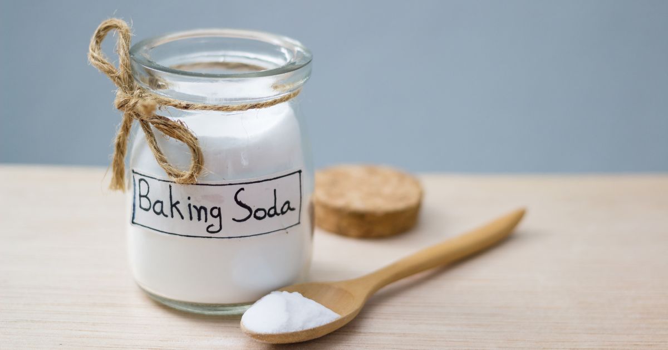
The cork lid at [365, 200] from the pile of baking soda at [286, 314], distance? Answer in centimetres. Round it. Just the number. 11
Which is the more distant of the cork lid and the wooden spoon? cork lid
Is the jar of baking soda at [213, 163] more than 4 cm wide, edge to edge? Yes.
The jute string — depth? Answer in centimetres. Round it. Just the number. 27
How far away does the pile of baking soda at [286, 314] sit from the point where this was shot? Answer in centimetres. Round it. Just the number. 28
